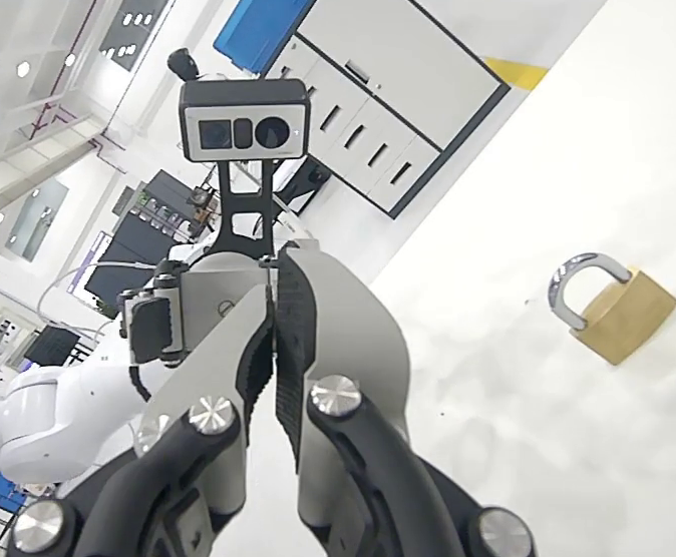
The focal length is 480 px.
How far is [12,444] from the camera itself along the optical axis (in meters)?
0.431

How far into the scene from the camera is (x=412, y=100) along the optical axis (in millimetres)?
2235

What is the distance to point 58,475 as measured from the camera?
1.481 feet

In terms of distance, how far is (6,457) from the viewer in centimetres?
43.1

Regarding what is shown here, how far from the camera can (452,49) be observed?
2148mm

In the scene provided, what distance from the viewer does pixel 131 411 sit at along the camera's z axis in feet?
1.483

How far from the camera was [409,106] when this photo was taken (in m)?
2.242

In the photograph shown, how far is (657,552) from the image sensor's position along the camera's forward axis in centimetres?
21.3
